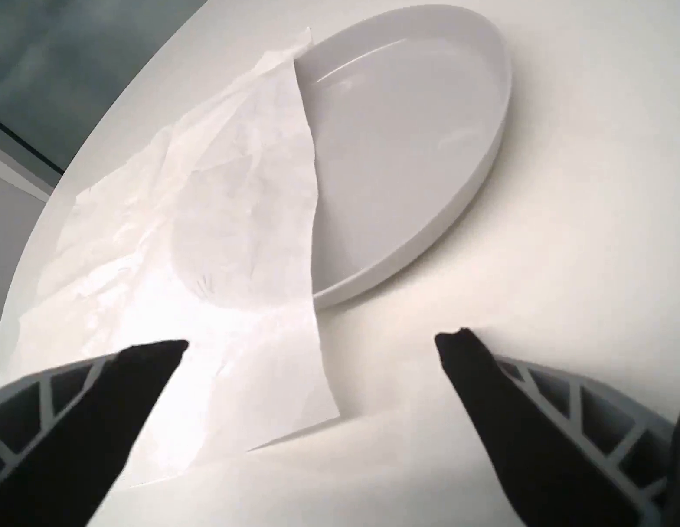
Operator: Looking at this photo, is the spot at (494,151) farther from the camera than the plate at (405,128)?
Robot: No.
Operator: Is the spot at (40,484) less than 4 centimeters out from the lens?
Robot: No.
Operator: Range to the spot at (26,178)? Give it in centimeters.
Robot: Approx. 104 centimeters.
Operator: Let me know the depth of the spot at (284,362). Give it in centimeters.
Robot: Approx. 16 centimeters.
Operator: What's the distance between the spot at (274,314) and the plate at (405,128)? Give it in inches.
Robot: Approx. 4 inches.
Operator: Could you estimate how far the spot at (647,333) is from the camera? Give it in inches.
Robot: Approx. 4 inches.
